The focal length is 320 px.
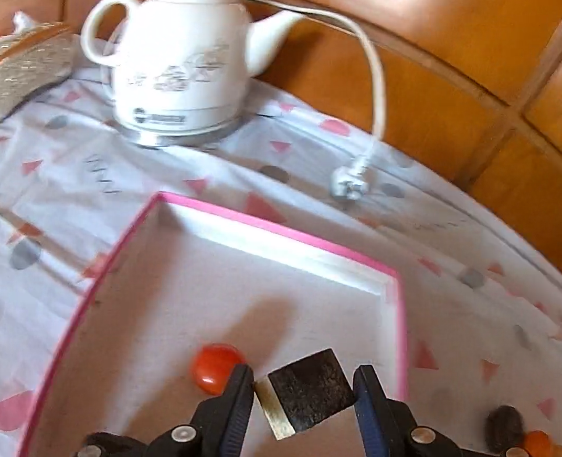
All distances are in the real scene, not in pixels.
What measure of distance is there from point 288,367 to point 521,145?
1.295 ft

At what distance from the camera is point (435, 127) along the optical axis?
1.155ft

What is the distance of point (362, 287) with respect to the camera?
232 mm

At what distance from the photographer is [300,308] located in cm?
21.1

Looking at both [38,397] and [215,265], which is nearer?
[38,397]

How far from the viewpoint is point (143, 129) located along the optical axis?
29.5cm

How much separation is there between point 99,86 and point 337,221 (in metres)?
0.37

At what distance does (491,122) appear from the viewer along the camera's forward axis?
1.039 ft

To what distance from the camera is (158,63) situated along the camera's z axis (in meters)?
0.25

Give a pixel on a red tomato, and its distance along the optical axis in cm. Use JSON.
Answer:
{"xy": [216, 369], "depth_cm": 14.6}

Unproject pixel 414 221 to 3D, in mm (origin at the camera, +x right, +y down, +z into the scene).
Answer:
(144, -11, 330)

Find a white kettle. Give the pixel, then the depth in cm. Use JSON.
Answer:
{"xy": [178, 59], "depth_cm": 24.9}

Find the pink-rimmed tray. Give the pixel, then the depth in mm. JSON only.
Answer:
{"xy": [396, 332], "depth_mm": 190}

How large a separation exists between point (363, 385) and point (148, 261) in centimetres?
16.3

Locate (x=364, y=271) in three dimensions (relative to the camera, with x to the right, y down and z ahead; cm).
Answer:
(6.0, 3.0, 22.5)

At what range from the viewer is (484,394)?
20.6cm

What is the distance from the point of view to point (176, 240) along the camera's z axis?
223 millimetres

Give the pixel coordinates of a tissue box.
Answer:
(16, 70)

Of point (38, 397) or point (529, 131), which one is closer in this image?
point (38, 397)

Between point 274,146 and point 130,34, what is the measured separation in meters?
0.20

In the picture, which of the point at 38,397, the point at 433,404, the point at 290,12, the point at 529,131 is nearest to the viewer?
the point at 38,397
